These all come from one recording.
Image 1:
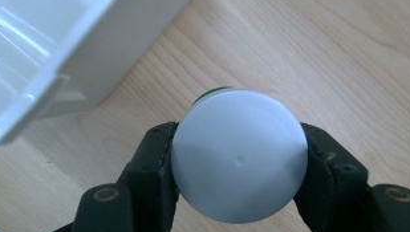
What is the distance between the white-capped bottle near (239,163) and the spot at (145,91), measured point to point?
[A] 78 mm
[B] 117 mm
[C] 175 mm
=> C
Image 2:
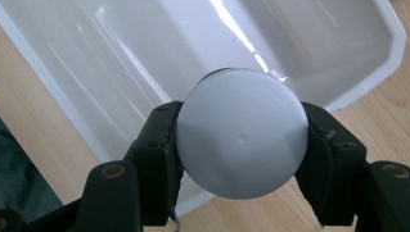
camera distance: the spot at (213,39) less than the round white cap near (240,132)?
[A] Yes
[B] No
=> B
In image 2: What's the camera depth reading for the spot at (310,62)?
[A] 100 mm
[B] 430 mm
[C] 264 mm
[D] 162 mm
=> C
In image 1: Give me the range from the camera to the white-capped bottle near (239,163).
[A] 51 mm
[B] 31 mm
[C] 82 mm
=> C
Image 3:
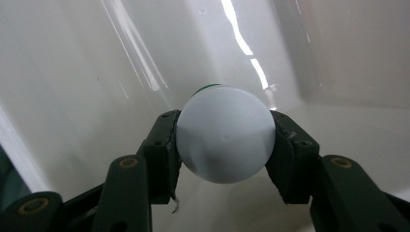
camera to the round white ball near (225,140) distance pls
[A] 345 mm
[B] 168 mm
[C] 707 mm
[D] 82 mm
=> D
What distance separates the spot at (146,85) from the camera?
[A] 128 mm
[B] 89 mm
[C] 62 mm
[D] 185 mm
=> D
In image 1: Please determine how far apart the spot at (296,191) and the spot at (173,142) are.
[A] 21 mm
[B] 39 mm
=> B
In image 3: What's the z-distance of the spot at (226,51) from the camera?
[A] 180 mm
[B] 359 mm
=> A
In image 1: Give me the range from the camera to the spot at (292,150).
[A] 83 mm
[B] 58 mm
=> A
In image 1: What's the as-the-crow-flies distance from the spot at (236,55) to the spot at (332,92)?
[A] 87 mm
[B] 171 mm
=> A
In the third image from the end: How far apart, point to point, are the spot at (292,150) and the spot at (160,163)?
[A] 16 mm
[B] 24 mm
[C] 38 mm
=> C
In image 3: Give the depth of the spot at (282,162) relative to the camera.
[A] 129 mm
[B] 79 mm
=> B
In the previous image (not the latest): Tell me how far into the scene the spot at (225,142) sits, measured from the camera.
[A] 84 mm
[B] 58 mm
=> A
